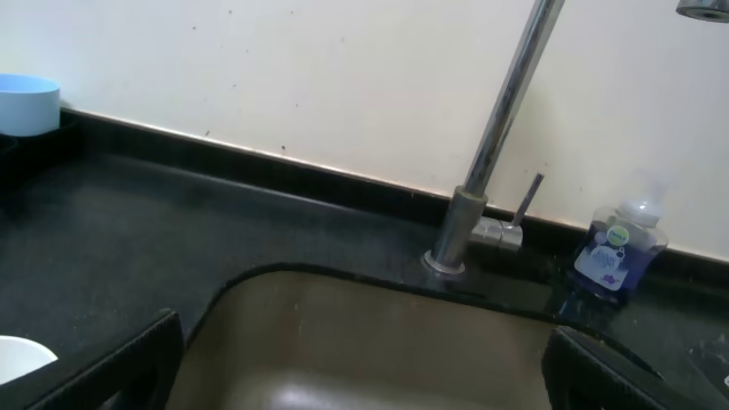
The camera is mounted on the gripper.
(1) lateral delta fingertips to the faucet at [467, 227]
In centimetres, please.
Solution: right by 9.5 centimeters
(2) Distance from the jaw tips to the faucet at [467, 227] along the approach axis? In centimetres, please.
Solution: 26.8 centimeters
